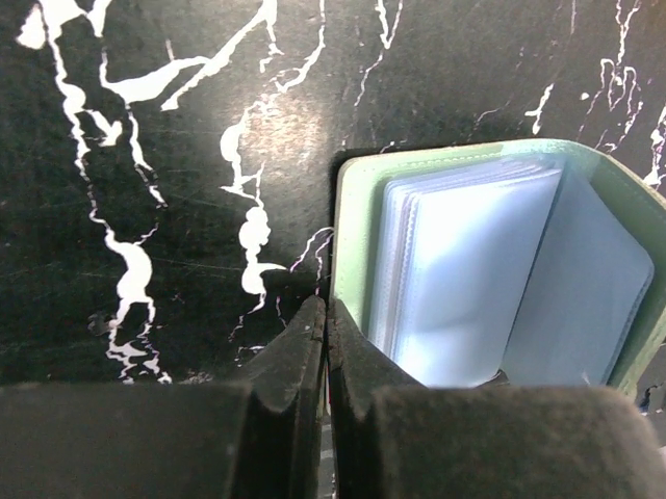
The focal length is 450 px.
How far is the surface at <482, 426> from the surface at <93, 381>? Looks like 0.130m.
From the camera, how far is the surface at <93, 381>? Estimated at 0.130m.
distance from camera to the surface at <522, 242>? That's 0.163m.
In this photo, does the surface at <482, 426> lie less than 0.05m from the point the shot was taken from? yes
how far is the surface at <488, 305> from the surface at <522, 242> in real life About 0.027m.
What distance separates the surface at <362, 55> from the surface at <234, 312>? They're about 0.082m apart.
